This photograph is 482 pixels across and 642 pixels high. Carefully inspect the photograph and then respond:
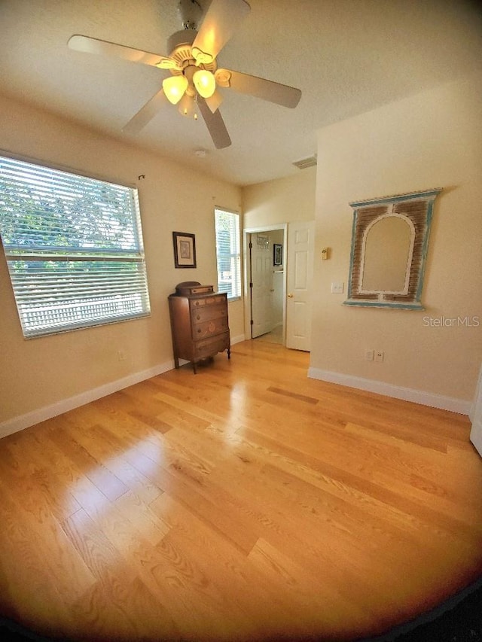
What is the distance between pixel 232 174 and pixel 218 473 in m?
3.61

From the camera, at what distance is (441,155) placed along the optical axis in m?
1.89

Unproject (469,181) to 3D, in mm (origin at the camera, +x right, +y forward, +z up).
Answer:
(1761, 1829, 1079)

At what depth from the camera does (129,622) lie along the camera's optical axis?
90cm

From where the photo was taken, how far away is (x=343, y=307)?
2.52m

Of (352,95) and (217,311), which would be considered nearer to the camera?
(352,95)

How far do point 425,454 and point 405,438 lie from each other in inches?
6.5

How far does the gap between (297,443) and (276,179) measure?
357 cm

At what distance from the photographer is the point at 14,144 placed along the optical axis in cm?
185

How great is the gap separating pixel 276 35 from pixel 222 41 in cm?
59

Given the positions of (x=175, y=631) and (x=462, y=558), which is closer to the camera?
(x=175, y=631)

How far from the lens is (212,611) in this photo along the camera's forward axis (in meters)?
0.92

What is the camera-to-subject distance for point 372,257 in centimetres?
228

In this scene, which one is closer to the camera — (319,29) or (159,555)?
(159,555)

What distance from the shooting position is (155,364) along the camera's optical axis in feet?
9.93

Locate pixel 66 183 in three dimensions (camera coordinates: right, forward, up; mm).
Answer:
(-1559, 2123, 1232)

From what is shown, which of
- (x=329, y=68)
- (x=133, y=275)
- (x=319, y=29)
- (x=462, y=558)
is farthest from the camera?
(x=133, y=275)

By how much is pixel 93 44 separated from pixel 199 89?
1.55 feet

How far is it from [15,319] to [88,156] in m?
1.62

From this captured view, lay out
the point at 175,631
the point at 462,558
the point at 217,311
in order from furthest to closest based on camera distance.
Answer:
the point at 217,311, the point at 462,558, the point at 175,631

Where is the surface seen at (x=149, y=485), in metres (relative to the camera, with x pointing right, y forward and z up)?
(-0.57, 1.47, -1.02)

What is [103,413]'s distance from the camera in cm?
223

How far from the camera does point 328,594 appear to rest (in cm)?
96
